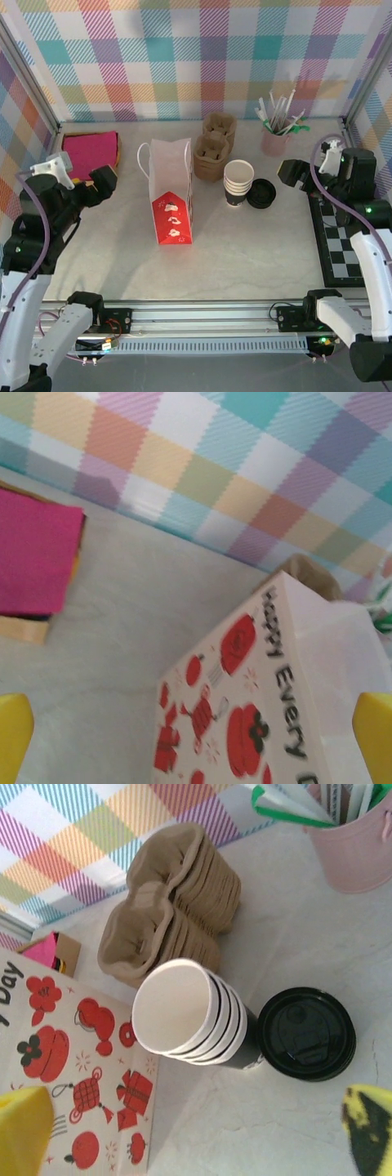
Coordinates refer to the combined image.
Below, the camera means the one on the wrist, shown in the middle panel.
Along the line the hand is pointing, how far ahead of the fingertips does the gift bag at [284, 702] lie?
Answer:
10.0 cm
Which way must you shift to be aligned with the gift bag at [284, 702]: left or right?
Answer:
right
